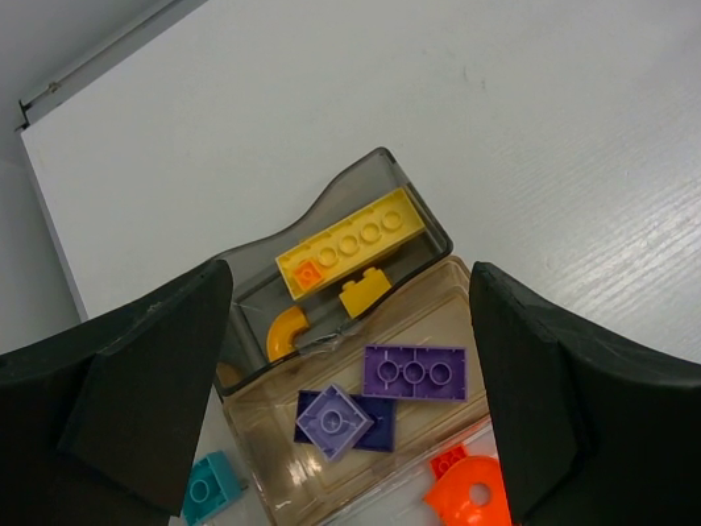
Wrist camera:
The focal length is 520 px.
Report the longest visible dimension of the purple brick at x=420, y=373. Report lengths in cm. Roughly is fine. Just the number. -> 6
Width of the purple brick at x=420, y=373 please. Report lengths in cm. Roughly is fine. Just the number. -> 3
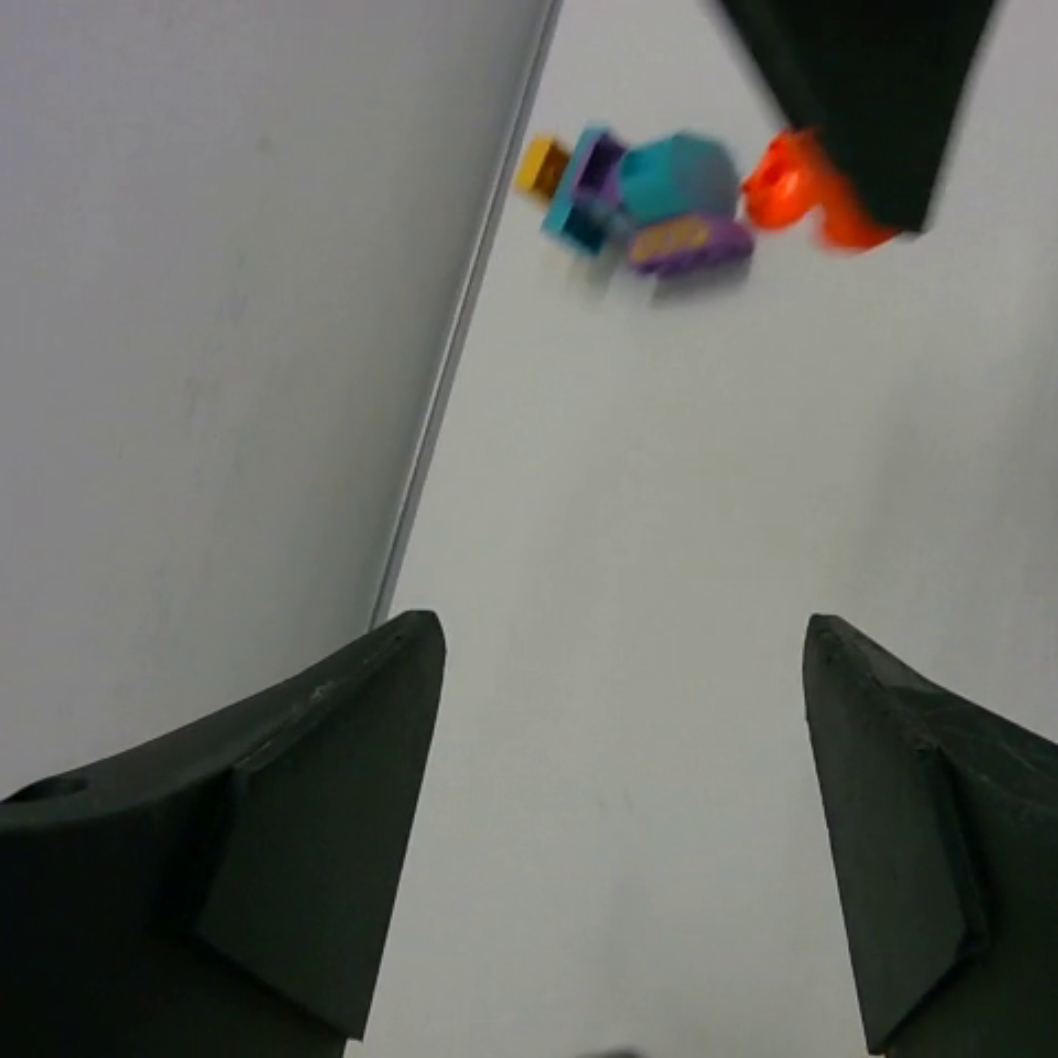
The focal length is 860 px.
Width of the teal rounded brick please. Report lengths in cm. Roughly is fine. Just the number. -> 4
